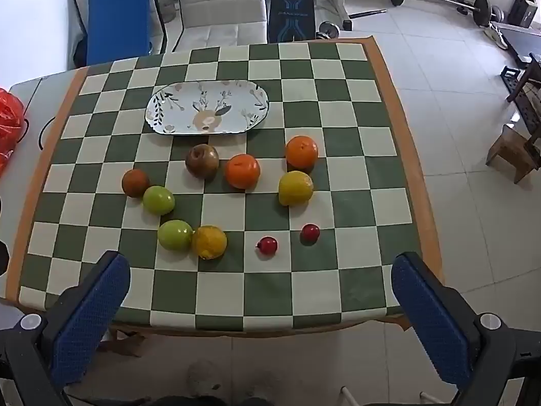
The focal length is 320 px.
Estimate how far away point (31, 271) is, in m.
0.484
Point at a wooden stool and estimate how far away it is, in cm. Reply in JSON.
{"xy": [513, 147], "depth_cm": 118.8}
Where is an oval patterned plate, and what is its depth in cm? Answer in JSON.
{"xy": [230, 105], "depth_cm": 66.9}
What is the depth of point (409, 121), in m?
1.519
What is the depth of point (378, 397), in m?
0.854
